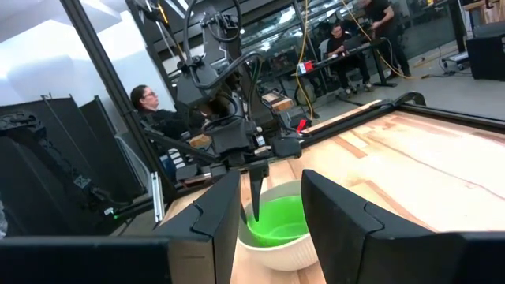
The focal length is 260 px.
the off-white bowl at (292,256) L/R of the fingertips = Right.
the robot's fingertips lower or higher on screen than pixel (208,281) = Higher.
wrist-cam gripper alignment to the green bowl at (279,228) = 0.033 m to the right, then 0.215 m down.
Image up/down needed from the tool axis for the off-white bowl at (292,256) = Down.
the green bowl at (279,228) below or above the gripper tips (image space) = Below.
